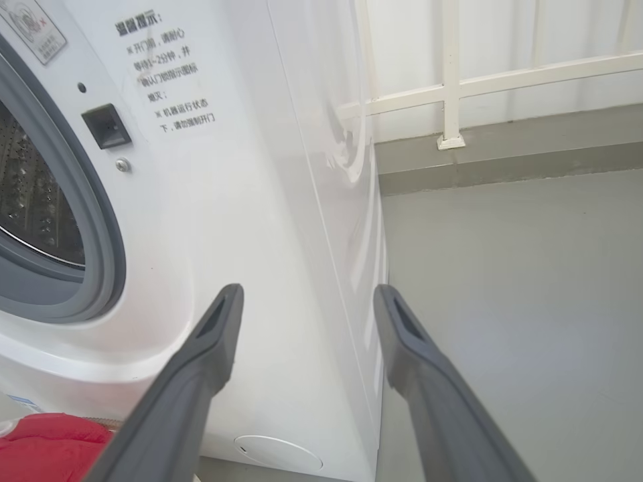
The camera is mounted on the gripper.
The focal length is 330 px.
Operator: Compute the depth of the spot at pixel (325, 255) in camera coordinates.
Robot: 21.6 centimeters from the camera.
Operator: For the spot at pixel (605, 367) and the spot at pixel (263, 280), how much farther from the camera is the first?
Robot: Close to 24.7 centimeters.
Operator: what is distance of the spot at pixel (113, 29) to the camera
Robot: Estimated at 12.0 centimeters.
